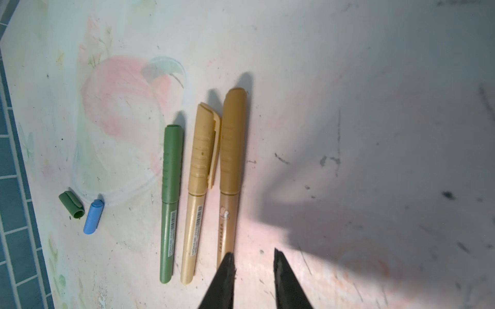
Prompt: Which side of the jaws is the blue cap at [93, 216] on in the picture, left or right?
Response: left

Prompt: Is the tan pen at [207, 127] within 200 mm of the gripper fingertips along a straight line?
Response: yes

Prompt: If the robot picked up the green pen at [174, 132], would it need to carry it left or right to reach the blue cap at [93, 216]?
Response: left

Prompt: Picture-wise, does getting the blue cap at [93, 216] to the green pen at [174, 132] require moving it down or up?
Response: up

Prompt: So to get the green pen at [174, 132] to the blue cap at [93, 216], are we moving it closer to the camera or farther from the camera?
Response: farther

